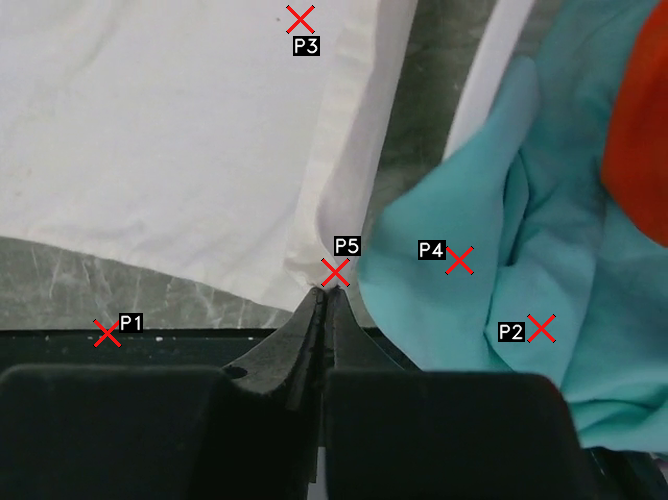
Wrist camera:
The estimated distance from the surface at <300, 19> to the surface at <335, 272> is 16 cm.
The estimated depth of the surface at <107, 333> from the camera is 34 cm.
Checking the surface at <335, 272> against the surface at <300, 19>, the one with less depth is the surface at <335, 272>.
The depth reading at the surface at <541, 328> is 19 cm.
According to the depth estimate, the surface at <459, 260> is 18 cm from the camera.
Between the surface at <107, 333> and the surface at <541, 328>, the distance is 33 cm.
